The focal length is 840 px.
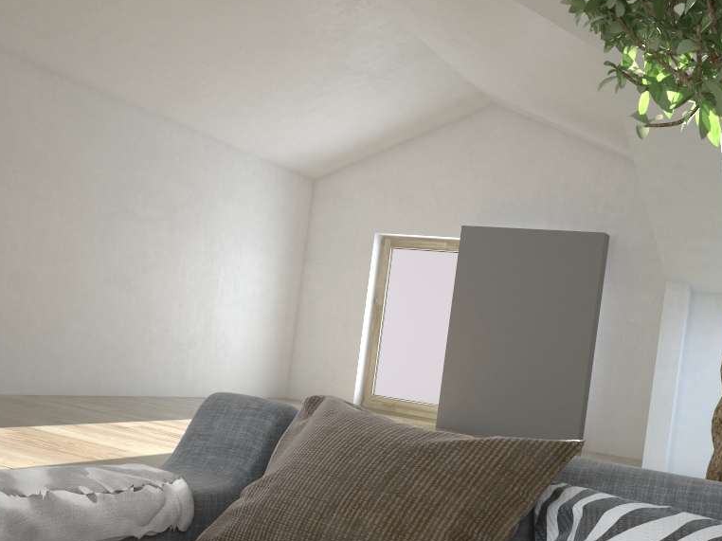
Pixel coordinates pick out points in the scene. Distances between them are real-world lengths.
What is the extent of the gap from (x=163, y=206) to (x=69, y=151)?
1203 millimetres

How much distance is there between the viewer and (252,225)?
9.85m

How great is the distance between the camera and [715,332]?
23.9ft

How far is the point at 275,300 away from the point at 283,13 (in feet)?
12.8

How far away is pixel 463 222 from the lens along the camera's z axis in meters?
9.66

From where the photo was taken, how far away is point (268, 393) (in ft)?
33.7

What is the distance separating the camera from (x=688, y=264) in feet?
23.2

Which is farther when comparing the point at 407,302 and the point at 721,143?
the point at 407,302

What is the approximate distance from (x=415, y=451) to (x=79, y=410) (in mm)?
6024

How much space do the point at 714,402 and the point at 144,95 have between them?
5.90 m

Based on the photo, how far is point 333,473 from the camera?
4.06 feet

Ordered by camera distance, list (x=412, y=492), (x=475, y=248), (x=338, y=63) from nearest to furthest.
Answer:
(x=412, y=492) < (x=338, y=63) < (x=475, y=248)

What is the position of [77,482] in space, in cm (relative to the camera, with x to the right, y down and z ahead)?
(-42, 31, 124)

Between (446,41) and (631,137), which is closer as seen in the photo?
(631,137)

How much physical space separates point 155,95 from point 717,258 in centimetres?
525

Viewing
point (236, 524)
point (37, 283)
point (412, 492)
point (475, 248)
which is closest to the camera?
point (412, 492)

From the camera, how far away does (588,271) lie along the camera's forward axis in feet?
27.9

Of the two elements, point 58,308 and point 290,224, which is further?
point 290,224

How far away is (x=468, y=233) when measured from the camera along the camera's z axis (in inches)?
365

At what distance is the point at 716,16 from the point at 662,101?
7.1 inches

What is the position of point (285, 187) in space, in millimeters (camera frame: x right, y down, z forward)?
(-895, -987, 10328)

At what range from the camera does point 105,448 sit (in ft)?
16.5

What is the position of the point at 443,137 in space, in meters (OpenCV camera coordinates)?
(0.97, -1.53, 9.95)
